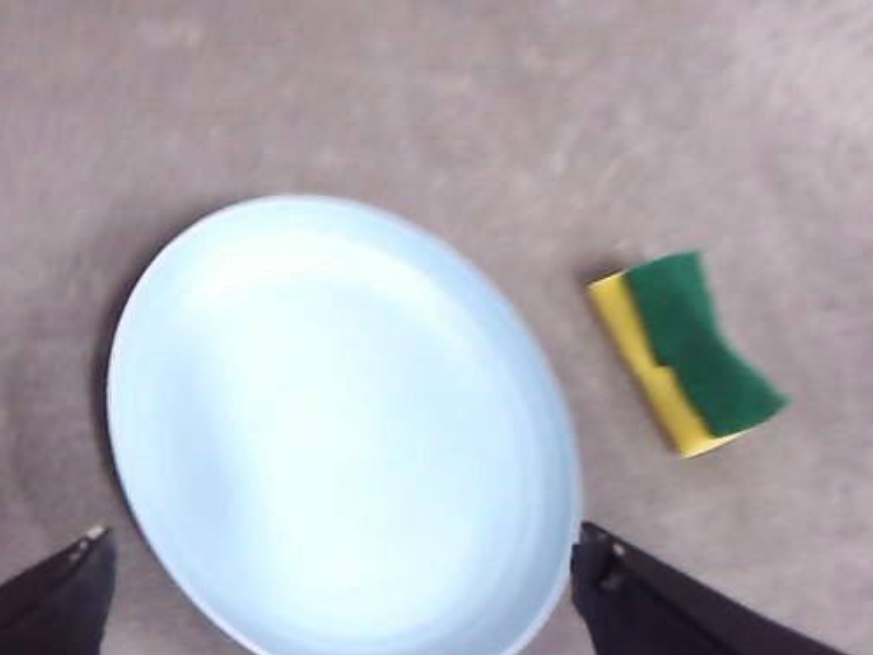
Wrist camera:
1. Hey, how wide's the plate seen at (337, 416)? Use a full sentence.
The plate seen at (337, 416) is approximately 198mm in width.
